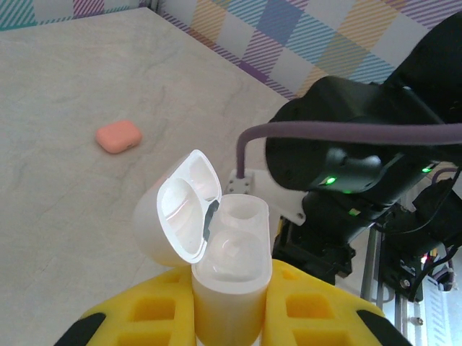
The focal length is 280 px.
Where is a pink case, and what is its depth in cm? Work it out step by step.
Position in the image: (117, 136)
Opposite edges: (99, 145), (138, 128)
Size in the image = √((138 - 99)² + (145 - 128)²) = 43 px
Physical size ≈ 6.0 cm
Depth = focal length · physical size / size in the image = 280 · 6.0 / 43 = 39.1 cm
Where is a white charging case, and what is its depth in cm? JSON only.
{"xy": [232, 269], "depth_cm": 7.3}
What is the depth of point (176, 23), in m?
0.800
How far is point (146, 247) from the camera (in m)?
0.069
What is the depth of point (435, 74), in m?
0.171
